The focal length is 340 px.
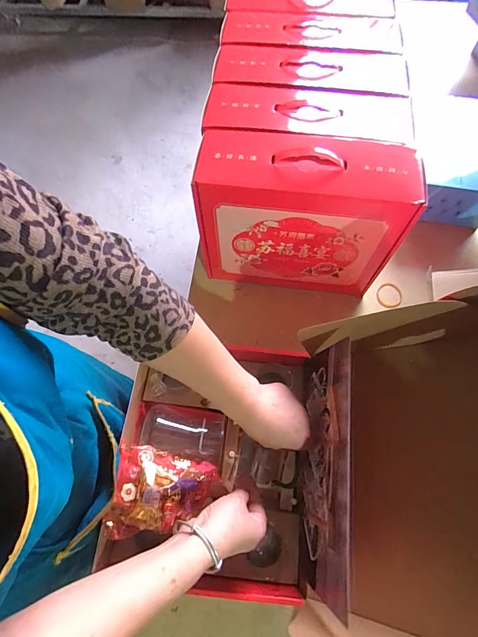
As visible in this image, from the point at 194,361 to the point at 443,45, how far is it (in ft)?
4.67

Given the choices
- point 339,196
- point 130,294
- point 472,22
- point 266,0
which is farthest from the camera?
point 472,22

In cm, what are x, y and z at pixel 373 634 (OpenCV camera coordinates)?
(14.0, 32.9, 35.2)

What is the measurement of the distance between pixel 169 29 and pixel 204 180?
240.0cm

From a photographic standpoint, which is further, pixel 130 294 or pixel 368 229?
pixel 368 229

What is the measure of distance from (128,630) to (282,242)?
535mm

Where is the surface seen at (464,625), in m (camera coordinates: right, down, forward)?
(0.256, 0.349, 0.384)

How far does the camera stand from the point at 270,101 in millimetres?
570

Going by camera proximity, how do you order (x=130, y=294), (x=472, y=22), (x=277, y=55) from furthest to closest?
(x=472, y=22) > (x=277, y=55) > (x=130, y=294)

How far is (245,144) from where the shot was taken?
0.53 metres

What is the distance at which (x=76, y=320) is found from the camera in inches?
10.99

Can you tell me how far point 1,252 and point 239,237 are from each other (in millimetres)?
428

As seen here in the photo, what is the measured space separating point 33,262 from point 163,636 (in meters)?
0.57

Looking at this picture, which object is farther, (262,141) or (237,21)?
(237,21)

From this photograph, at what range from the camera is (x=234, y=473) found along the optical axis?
57.0 centimetres

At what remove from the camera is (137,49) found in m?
2.24

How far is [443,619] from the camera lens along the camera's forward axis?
1.303 ft

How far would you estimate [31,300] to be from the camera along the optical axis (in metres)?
0.25

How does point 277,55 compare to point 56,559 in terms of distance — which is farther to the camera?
point 277,55

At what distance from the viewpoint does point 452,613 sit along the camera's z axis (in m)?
0.40

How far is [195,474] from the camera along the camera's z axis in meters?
0.48

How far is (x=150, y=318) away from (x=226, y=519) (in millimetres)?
251

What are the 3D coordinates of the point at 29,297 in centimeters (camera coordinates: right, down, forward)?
(-15.2, -1.5, 24.9)
